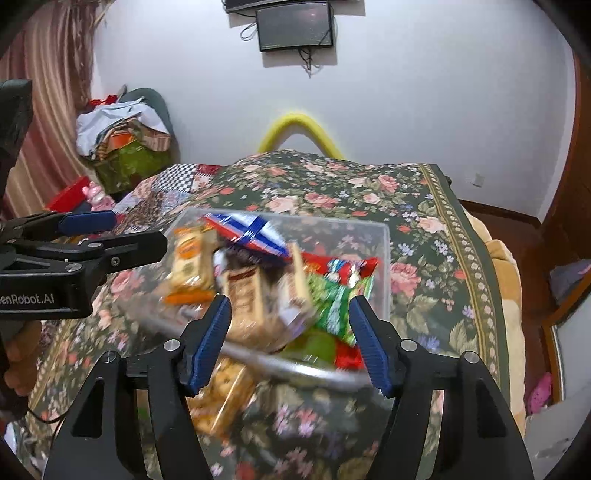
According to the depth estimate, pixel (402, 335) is 0.205 meters from the camera.
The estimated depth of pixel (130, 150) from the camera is 1.111 meters.
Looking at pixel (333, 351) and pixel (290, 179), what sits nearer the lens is pixel (333, 351).
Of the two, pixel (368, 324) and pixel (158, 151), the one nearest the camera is pixel (368, 324).
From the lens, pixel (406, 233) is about 0.332 meters away.
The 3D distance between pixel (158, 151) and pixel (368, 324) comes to 1.653 meters.
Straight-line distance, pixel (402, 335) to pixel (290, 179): 0.401 meters.
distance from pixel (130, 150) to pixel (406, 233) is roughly 1.559 meters
